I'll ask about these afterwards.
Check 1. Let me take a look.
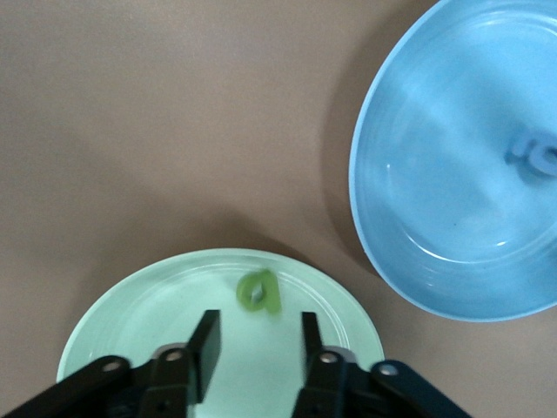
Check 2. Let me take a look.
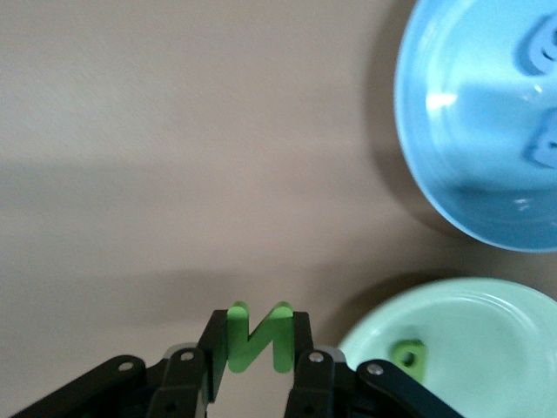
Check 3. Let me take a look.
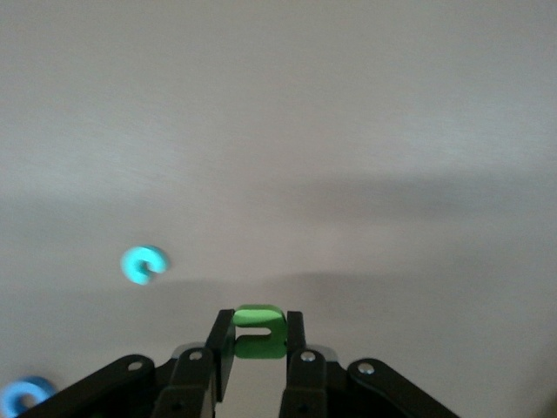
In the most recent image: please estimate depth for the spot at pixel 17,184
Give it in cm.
22.5
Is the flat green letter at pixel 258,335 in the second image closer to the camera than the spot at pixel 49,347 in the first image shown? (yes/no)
yes
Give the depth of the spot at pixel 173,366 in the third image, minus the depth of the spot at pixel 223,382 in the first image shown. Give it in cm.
-10.9
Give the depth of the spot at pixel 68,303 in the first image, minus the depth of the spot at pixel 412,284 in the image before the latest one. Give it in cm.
-3.4
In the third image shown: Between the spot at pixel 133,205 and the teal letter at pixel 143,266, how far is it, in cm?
4.2
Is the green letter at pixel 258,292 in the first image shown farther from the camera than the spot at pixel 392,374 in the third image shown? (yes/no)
yes
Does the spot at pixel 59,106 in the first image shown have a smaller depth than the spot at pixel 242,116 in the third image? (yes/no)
yes
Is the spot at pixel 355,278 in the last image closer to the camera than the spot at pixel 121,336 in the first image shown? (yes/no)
no
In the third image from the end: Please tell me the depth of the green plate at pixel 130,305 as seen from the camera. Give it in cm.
20.0
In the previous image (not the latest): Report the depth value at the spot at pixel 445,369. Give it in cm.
25.1
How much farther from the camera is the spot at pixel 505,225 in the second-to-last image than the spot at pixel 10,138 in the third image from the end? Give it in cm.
4.1
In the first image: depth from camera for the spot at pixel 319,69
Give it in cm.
18.6
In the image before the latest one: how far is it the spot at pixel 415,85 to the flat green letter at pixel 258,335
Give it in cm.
16.5
